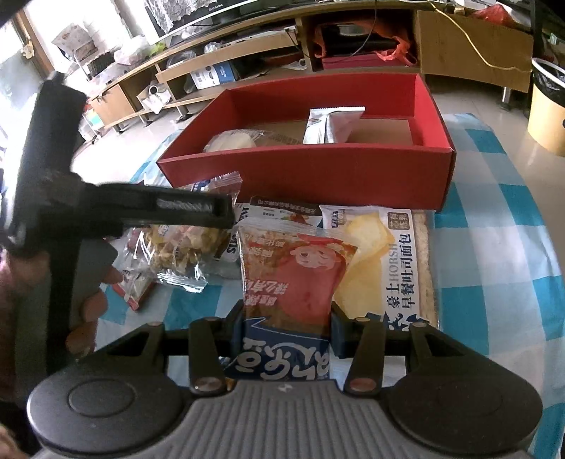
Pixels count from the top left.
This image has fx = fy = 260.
What distance separates the spot at [244, 351] from the camera?
A) 238 millimetres
B) 114 millimetres
C) 498 millimetres
Answer: B) 114 millimetres
Depth comparison between the spot at [128, 279] and the spot at [300, 261]: which is farther?
A) the spot at [128, 279]
B) the spot at [300, 261]
Answer: A) the spot at [128, 279]
Let me know the depth of the spot at [309, 196].
A) 240 millimetres
B) 447 millimetres
Answer: A) 240 millimetres
Estimate the camera's range to the spot at [326, 268].
A) 216 millimetres
B) 131 millimetres
Answer: B) 131 millimetres
Give me the range from the camera to the spot at [458, 209].
A) 134 millimetres
B) 207 millimetres
Answer: B) 207 millimetres
Is the spot at [156, 339] in excess of 40 millimetres from the lens?
A) Yes
B) No
Answer: A) Yes
